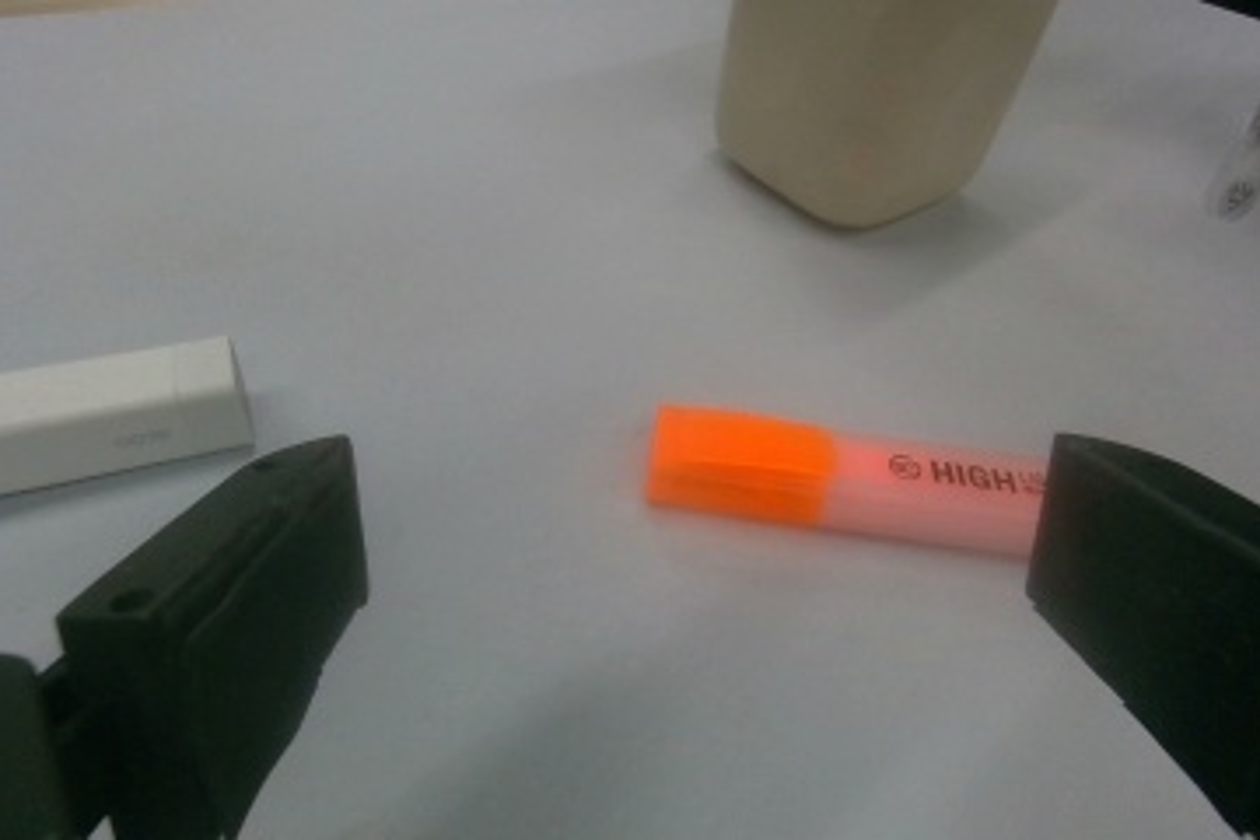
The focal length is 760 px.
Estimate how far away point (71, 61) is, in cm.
29.9
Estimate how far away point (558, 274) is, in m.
0.233
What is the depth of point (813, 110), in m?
0.236
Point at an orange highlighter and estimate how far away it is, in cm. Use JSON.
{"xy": [740, 463], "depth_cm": 16.8}
